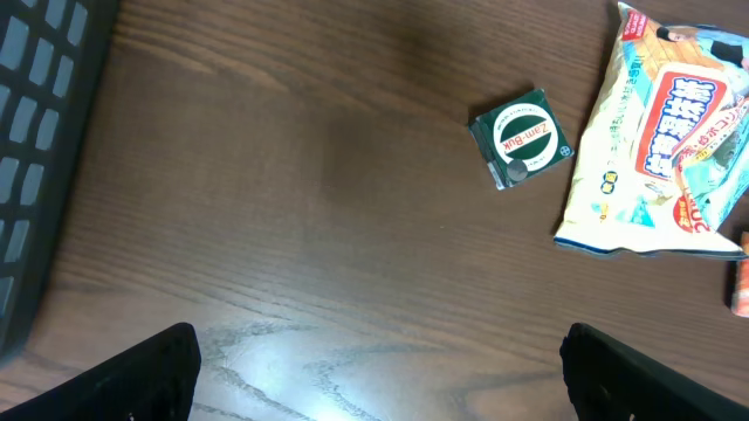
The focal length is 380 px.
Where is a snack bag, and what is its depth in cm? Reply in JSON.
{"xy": [661, 171], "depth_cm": 29.5}
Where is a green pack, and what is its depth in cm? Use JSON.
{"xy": [516, 132], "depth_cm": 30.4}
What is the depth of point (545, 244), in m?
0.329
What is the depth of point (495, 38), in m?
0.334
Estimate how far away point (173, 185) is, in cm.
29.3
